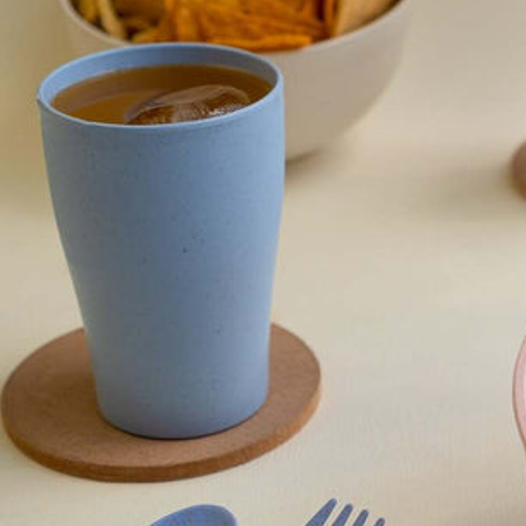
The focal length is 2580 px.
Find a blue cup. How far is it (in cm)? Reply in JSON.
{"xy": [172, 246], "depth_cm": 84.6}
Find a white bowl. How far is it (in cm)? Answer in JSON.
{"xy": [305, 71], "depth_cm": 104.0}
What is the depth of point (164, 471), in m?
0.864
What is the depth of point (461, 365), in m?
0.933
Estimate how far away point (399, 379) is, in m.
0.925
